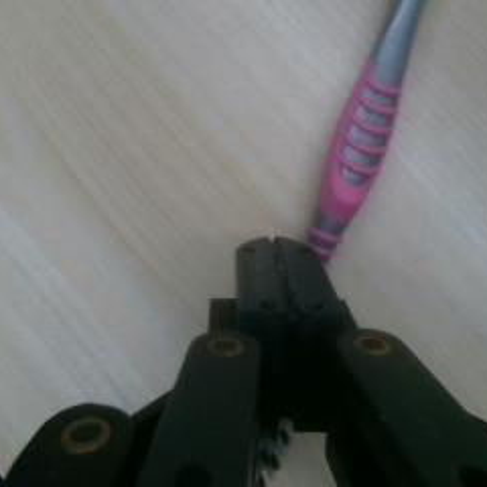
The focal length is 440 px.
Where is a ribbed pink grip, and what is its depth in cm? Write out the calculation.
Location: (358, 163)
Endpoints: (334, 134), (384, 152)
Size in the image = sqrt((384 - 334)^2 + (152 - 134)^2) = 53 px
Real size: about 1.3 cm
Depth = focal length * real size / size in the image = 440 * 1.3 / 53 = 10.8 cm
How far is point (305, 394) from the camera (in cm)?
7.7
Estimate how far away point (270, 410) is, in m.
0.08
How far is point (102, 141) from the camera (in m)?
0.12
